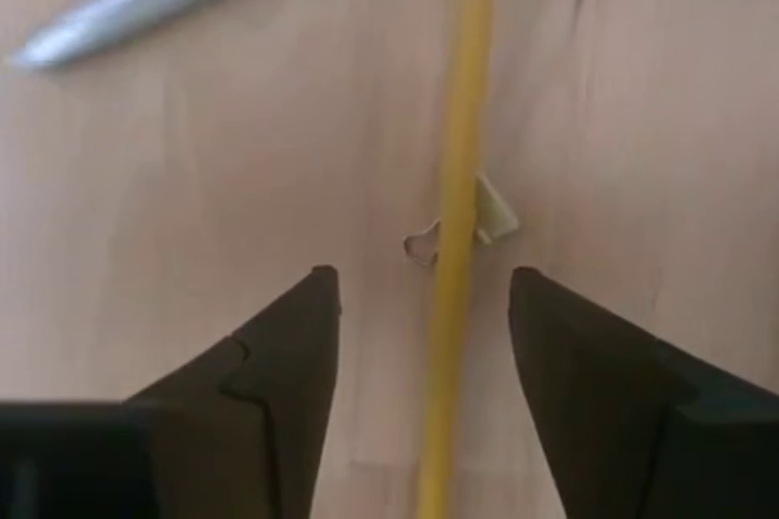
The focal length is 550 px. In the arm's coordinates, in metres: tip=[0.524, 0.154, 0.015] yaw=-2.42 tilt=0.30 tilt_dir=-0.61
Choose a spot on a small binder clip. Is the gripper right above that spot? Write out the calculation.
Small binder clip: at (486, 216)
Going straight down, the gripper lands at: (427, 291)
Offset right in the image ≈ 0.012 m
Offset up in the image ≈ 0.017 m
Image right, in the arm's axes = (cos(yaw), sin(yaw)) = (cos(-2.42), sin(-2.42)) = (-0.751, -0.661)
Image up, in the arm's axes = (-sin(yaw), cos(yaw)) = (0.661, -0.751)
Move = offset right × image right + offset up × image up = 0.012 × (-0.751, -0.661) + 0.017 × (0.661, -0.751) = (0.002, -0.021) m
Goal = tip + move = (0.524, 0.154) + (0.002, -0.021) = (0.526, 0.133) m
Length of the move = √(0.002² + (-0.021)²) = 0.021 m
Lined up (within 0.02 m)? 0.021 ≥ 0.02, so no
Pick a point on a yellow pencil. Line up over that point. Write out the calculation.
Yellow pencil: at (461, 165)
Going straight down, the gripper lands at: (427, 291)
Offset right in the image ≈ 0.007 m
Offset up in the image ≈ 0.028 m
Image right, in the arm's axes = (cos(yaw), sin(yaw)) = (cos(-2.42), sin(-2.42)) = (-0.751, -0.661)
Image up, in the arm's axes = (-sin(yaw), cos(yaw)) = (0.661, -0.751)
Move = offset right × image right + offset up × image up = 0.007 × (-0.751, -0.661) + 0.028 × (0.661, -0.751) = (0.013, -0.026) m
Goal = tip + move = (0.524, 0.154) + (0.013, -0.026) = (0.537, 0.128) m
Length of the move = √(0.013² + (-0.026)²) = 0.029 m
Lined up to begin with (within 0.02 m)? 0.029 ≥ 0.02, so no
